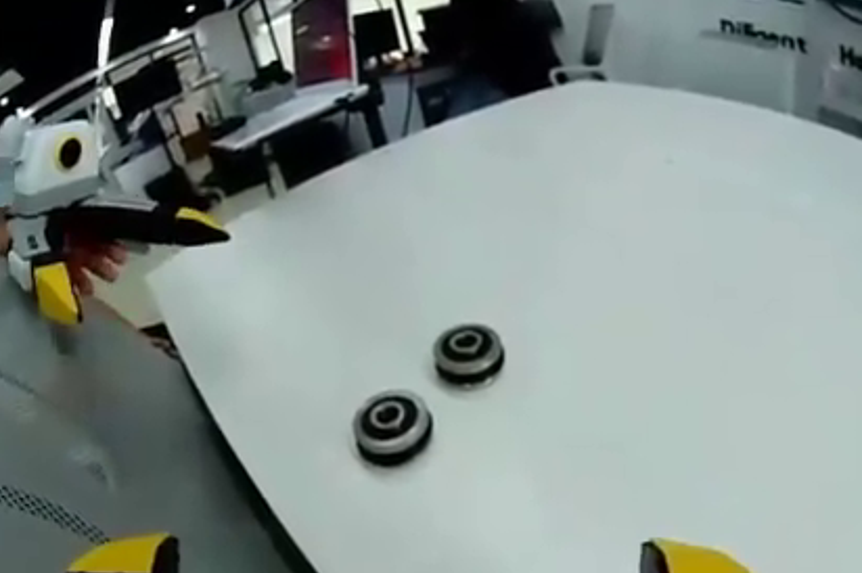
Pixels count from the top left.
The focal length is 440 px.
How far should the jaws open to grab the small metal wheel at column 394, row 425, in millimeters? 43 millimeters
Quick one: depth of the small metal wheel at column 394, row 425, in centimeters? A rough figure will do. 23 centimeters
